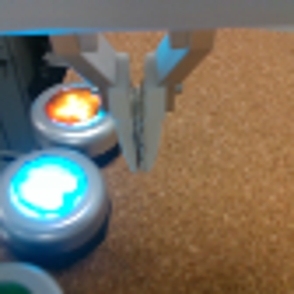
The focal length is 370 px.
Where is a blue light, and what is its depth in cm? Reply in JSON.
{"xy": [47, 187], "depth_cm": 21.6}
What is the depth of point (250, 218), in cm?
25.8
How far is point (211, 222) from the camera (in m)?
0.26
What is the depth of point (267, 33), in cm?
42.7
